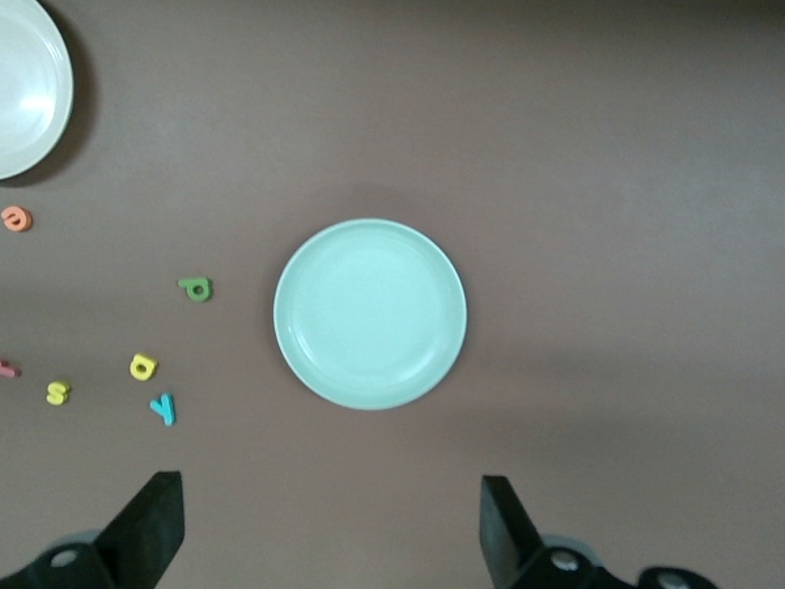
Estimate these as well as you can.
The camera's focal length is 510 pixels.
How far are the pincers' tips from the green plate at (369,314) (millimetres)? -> 385 millimetres.
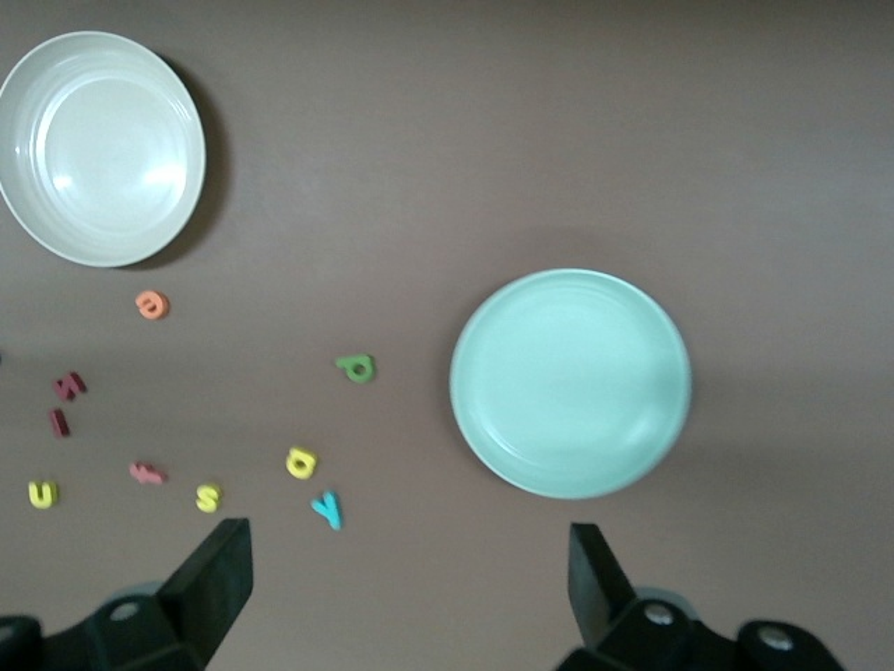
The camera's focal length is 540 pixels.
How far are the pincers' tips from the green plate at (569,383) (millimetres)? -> 339 millimetres.
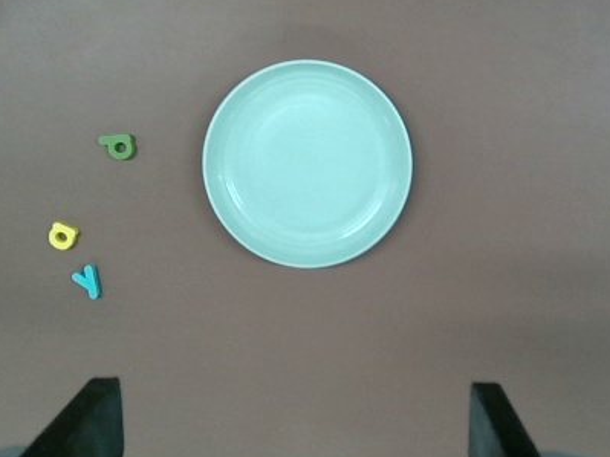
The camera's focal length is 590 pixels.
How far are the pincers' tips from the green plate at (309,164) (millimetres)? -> 428 millimetres.
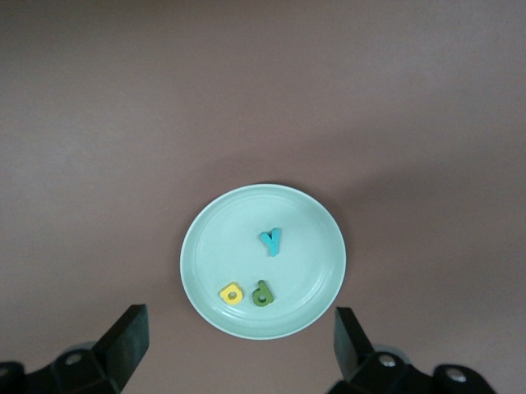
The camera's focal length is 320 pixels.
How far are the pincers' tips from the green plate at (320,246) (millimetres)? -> 247 millimetres.
